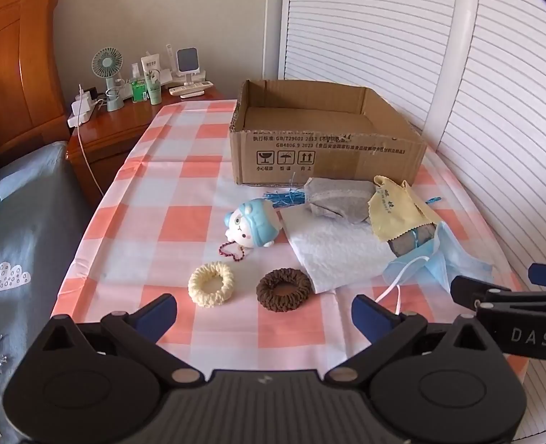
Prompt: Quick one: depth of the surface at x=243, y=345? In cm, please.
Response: 20.1 cm

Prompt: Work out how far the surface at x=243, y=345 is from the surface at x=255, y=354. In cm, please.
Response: 1.3 cm

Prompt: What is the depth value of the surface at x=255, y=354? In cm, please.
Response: 19.6 cm

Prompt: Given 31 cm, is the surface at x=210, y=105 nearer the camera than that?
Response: no

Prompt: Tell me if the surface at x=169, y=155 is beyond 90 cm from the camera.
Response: no

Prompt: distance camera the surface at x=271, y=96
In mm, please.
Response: 488 mm

